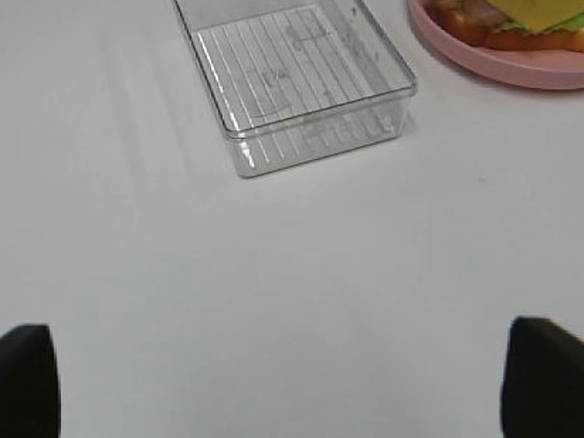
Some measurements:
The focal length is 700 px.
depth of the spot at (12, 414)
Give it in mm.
Its depth is about 102 mm.
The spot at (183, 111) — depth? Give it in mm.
518 mm from the camera.
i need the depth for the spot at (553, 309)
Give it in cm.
I'd say 40.7 cm.
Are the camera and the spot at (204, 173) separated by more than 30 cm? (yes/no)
Yes.
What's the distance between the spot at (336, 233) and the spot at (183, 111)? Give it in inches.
Around 6.3 in.
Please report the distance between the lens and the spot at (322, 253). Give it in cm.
Looks like 43.6 cm.
